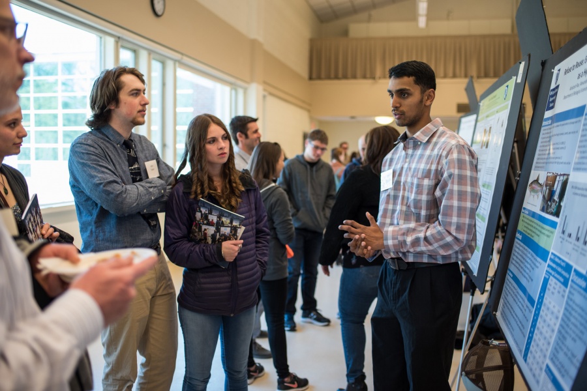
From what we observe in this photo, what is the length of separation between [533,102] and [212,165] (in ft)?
4.52

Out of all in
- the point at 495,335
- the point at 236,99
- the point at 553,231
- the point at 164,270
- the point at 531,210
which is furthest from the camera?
the point at 236,99

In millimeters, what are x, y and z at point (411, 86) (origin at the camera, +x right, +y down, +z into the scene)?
(490, -449, 1907)

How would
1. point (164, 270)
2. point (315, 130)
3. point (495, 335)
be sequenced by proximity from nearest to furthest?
point (164, 270) < point (495, 335) < point (315, 130)

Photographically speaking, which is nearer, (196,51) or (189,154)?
(189,154)

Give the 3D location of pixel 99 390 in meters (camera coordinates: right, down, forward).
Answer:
(-1.14, 1.14, 2.70)

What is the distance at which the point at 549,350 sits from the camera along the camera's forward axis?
1.15 meters

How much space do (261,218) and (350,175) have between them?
61 centimetres

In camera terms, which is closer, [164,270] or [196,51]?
[164,270]

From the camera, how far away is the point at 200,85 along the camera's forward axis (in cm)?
714

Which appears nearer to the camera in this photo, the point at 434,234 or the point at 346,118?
the point at 434,234

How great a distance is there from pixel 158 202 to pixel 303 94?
34.9 ft

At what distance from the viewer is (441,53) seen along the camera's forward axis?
12.3 m

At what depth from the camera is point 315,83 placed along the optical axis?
13.1 meters

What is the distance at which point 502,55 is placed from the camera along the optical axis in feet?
39.1

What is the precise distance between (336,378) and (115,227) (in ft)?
6.08

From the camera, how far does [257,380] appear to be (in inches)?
117

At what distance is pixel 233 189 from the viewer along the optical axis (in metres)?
2.11

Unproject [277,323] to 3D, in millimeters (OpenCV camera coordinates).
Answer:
(-96, 770, 2771)

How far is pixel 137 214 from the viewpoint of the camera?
2.00m

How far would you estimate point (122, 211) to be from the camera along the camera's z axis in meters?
1.87

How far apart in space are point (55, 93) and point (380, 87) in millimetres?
9946

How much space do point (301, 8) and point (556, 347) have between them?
11.6 meters
